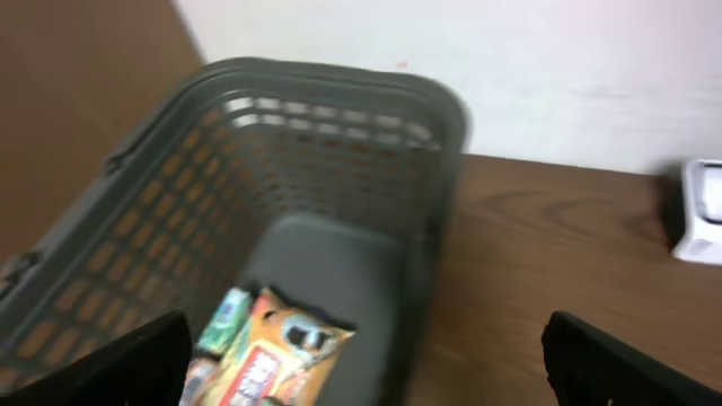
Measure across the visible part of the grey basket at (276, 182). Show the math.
Real size ≈ 30.3 cm
Edge pixels: (60, 221), (439, 237)
Apparent size = sqrt((439 - 60)^2 + (237 - 221)^2) = 379 px
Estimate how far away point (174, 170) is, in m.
0.377
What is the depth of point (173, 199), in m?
0.381
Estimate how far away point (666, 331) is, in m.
0.451
